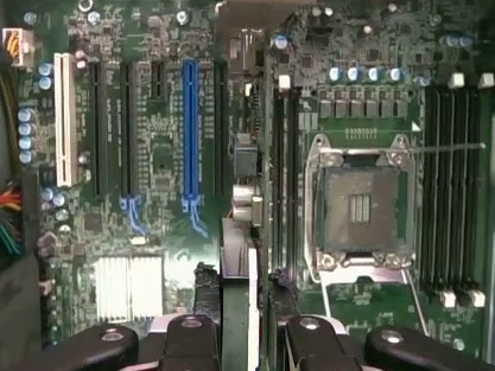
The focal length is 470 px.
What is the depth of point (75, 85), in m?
0.310
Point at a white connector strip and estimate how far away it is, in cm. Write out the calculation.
Location: (67, 121)
Opposite edges: (64, 53), (67, 186)
Size in pixels = √((67 − 64)² + (186 − 53)²) = 133 px
True size ≈ 8.5 cm
Distance = focal length × true size / size in pixels = 470 × 8.5 / 133 = 30.0 cm
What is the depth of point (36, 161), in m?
0.313
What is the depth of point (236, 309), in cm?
13.1
